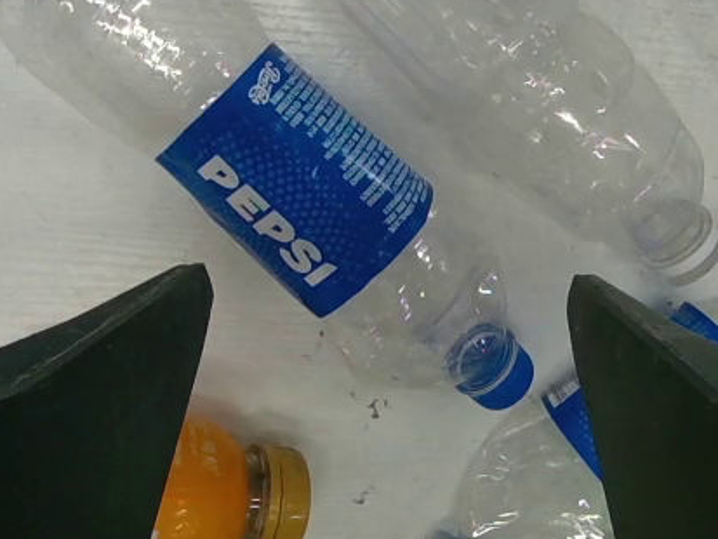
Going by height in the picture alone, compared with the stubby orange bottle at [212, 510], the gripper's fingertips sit higher.
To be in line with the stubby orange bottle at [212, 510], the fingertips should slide 2.5 in left.
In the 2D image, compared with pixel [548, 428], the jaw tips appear higher.
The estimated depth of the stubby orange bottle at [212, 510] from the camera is 9.2 in.
